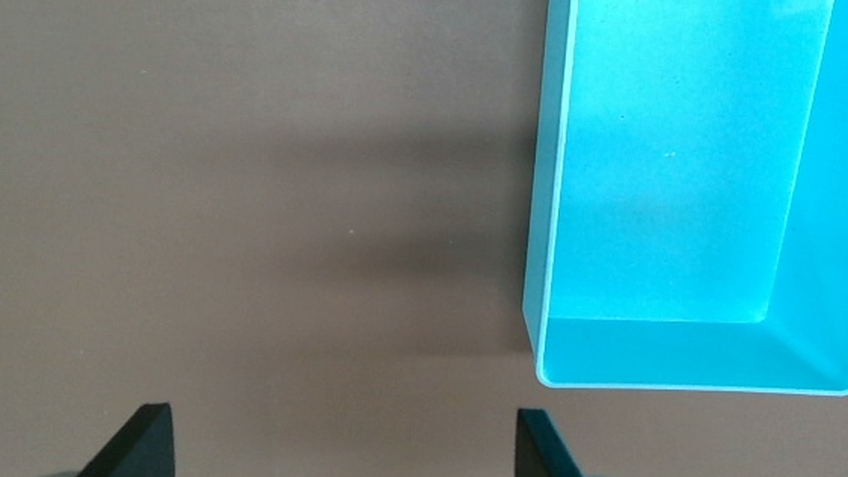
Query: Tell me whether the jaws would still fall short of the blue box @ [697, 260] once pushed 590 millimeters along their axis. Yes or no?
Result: no
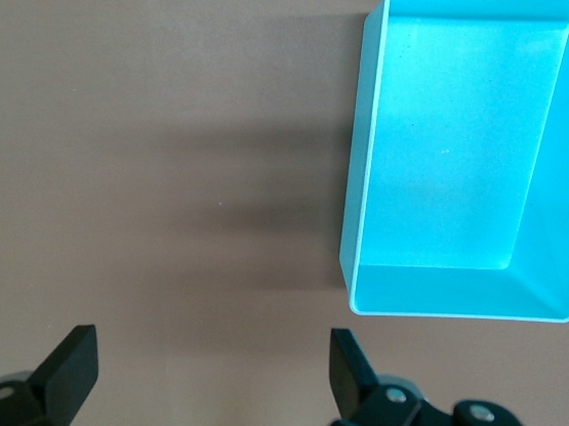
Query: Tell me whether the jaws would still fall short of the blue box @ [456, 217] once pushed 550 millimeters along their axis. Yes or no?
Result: no
